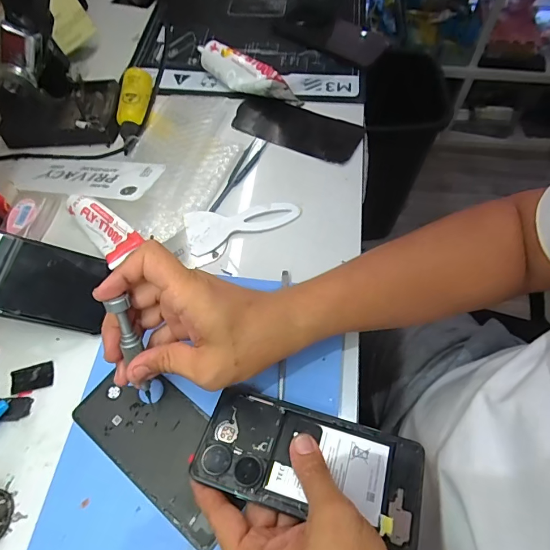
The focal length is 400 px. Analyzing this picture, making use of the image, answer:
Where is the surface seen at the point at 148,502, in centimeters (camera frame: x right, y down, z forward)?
(-9.7, 17.5, 30.9)

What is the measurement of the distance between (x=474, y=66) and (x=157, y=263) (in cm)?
150.0

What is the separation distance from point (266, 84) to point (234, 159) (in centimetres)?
11.6

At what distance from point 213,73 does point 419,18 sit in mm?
1196

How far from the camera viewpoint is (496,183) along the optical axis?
1464mm

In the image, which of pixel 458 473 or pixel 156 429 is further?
pixel 156 429

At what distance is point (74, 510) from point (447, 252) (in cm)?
36.2

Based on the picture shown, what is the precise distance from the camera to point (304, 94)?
561 millimetres

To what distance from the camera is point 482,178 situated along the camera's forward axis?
1.463 m

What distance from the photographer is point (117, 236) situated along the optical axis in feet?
1.396

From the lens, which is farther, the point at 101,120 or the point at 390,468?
the point at 101,120

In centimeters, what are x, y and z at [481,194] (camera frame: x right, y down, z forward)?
(76.1, -29.7, 147.8)

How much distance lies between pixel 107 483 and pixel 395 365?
1.268 ft

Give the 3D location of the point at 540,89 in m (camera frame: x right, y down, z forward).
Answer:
(0.941, -0.656, 1.422)

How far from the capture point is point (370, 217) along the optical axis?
48.60 inches

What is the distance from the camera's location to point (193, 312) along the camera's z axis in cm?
26.5

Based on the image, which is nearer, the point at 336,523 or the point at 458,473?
the point at 336,523

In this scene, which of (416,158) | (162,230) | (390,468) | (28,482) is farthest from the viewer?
(416,158)

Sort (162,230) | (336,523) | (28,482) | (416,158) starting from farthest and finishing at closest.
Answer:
(416,158)
(162,230)
(28,482)
(336,523)

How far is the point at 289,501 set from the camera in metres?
0.280

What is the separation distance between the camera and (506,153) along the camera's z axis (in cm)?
156.9

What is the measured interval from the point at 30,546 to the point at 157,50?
2.116ft

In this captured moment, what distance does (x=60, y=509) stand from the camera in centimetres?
31.5
